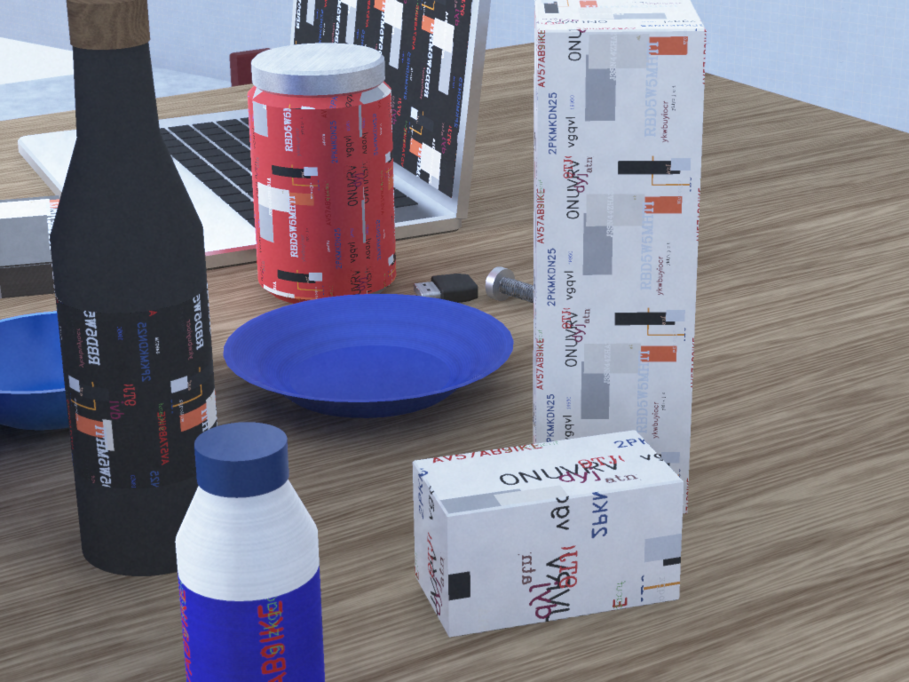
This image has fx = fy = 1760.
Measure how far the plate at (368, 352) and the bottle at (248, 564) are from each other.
Roughly 0.374 m
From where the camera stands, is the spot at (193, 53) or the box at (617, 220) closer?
The box at (617, 220)
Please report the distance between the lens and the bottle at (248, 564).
Roughly 0.564 m
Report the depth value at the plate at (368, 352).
Roughly 0.932 m
